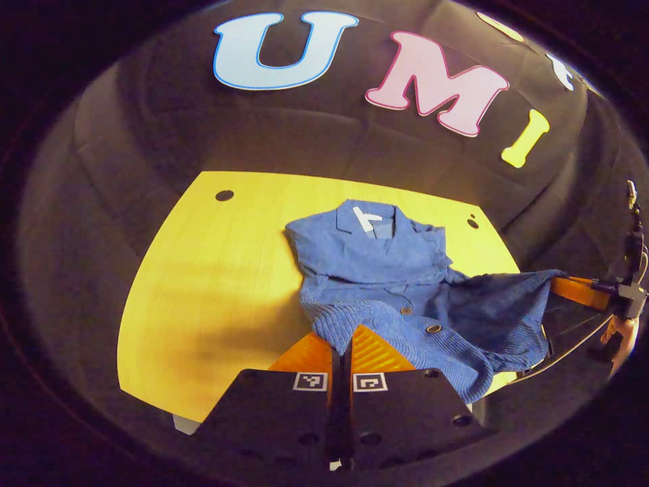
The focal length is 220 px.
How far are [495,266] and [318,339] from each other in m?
0.669

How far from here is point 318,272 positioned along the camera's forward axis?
0.397 m

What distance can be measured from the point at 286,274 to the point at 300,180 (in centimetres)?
36.5

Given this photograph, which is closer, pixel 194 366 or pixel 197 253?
pixel 194 366

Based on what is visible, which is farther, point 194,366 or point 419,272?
point 419,272

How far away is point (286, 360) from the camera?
0.094 m

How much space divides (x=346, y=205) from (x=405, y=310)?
1.112 feet

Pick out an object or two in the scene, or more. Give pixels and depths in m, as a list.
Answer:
- blue garment (395, 285): 0.410 m
- yellow table (212, 285): 0.368 m

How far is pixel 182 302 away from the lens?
1.095ft

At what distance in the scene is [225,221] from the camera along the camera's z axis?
0.486m

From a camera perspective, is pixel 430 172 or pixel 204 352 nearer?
pixel 204 352

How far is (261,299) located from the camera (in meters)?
0.368

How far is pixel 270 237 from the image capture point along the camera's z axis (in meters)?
0.468

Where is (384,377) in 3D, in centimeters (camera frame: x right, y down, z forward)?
(2.3, 6.2, 7.0)

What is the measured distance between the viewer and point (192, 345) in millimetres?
285

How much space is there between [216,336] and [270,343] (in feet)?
0.316

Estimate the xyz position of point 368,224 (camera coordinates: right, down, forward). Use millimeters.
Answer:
(111, -56, 534)

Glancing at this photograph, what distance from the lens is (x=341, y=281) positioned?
402 mm
